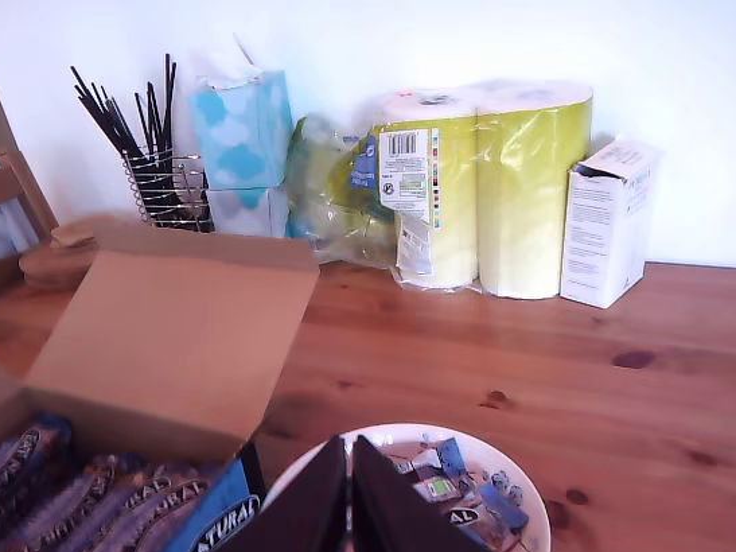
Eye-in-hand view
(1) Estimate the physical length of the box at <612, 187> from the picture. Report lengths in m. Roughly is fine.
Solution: 0.18 metres
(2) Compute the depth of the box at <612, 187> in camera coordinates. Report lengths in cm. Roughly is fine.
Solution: 60 centimetres
